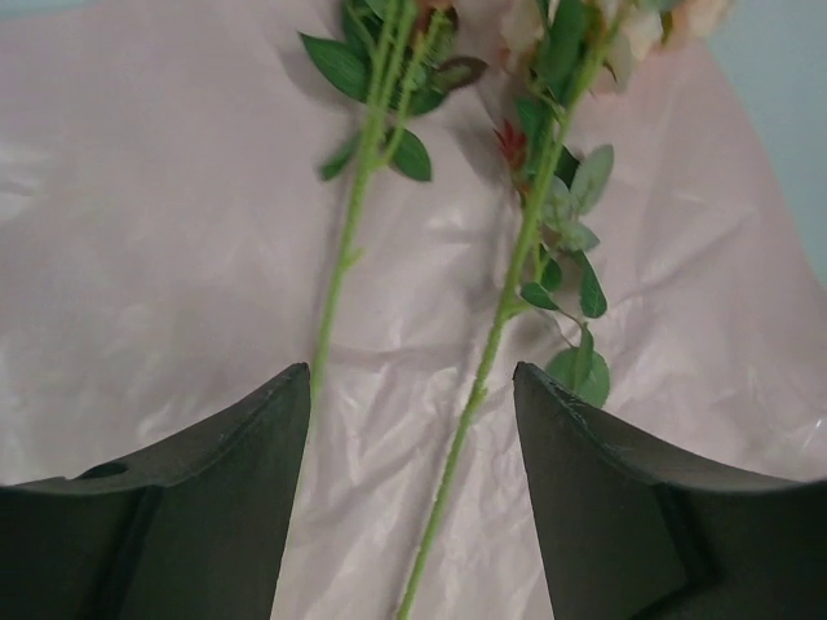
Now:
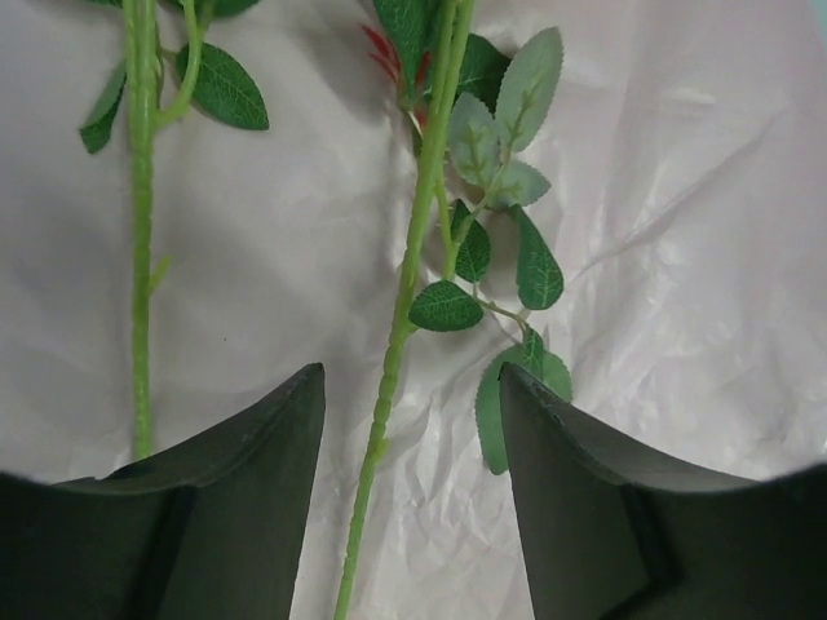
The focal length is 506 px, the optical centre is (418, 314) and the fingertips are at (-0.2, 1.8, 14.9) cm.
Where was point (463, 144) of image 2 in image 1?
[549, 205]
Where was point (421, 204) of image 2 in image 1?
[524, 236]
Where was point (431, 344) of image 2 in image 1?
[516, 336]
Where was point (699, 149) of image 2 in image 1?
[697, 231]
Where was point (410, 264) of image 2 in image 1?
[514, 271]
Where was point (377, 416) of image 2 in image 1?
[479, 377]
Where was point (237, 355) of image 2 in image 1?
[385, 325]
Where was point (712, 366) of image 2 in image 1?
[709, 384]
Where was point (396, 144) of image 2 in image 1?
[503, 202]
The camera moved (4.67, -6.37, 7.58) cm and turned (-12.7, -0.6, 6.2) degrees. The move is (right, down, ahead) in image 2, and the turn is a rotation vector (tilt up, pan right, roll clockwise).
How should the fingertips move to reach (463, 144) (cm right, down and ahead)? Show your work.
Match in image 1: (549, 205)
Lens distortion: small
Corrected for the turn = (549, 205) rotated by (12.7, 0.6, -6.2) degrees = (546, 64)
Parallax in x = 546 - 463 = 83 px
Pixels from centre = 546 - 418 = 128 px
Depth = (focal length * move right - pixels from centre * move ahead) / parallax = (506 * 4.67 - 128 * 7.58) / 83 = (2363.02 - 970.24) / 83 = 1392.78 / 83 = 16.8 cm
Right of the camera = (x - centre x) * depth / focal length = (463 - 418) * 16.8 / 506 = 1.5 cm
Down from the camera = (y - centre y) * depth / focal length = (144 - 314) * 16.8 / 506 = -5.6 cm
From the fingertips = (right, down, depth) - fingertips = (1.5, -5.6, 16.8) - (-0.2, 1.8, 14.9) = (1.7, -7.4, 1.9) cm
Between the fingers? no
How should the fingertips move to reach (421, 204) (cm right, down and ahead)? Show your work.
Match in image 1: (524, 236)
Lens distortion: small
Corrected for the turn = (524, 236) rotated by (12.7, 0.6, -6.2) degrees = (521, 103)
Parallax in y = 103 - 204 = -101 px
Pixels from centre = 103 - 314 = -211 px
Depth = (focal length * move down - pixels from centre * move ahead) / parallax = (506 * (-6.37) - (-211) * 7.58) / (-101) = (-3223.22 - (-1599.38)) / (-101) = -1623.84 / (-101) = 16.1 cm
Right of the camera = (x - centre x) * depth / focal length = (421 - 418) * 16.1 / 506 = 0.1 cm
Down from the camera = (y - centre y) * depth / focal length = (204 - 314) * 16.1 / 506 = -3.5 cm
From the fingertips = (right, down, depth) - fingertips = (0.1, -3.5, 16.1) - (-0.2, 1.8, 14.9) = (0.3, -5.3, 1.2) cm
Between the fingers? no
